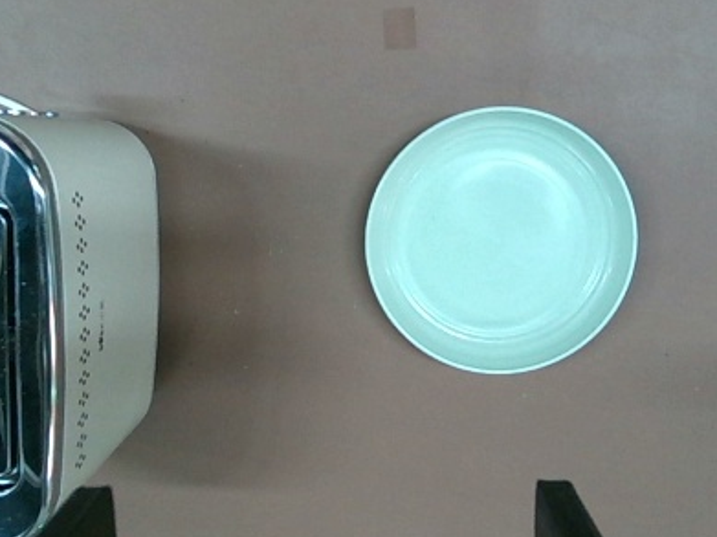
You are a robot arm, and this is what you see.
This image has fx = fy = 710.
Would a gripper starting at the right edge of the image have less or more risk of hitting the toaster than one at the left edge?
Less

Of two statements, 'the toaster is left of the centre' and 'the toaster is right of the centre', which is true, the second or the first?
The first

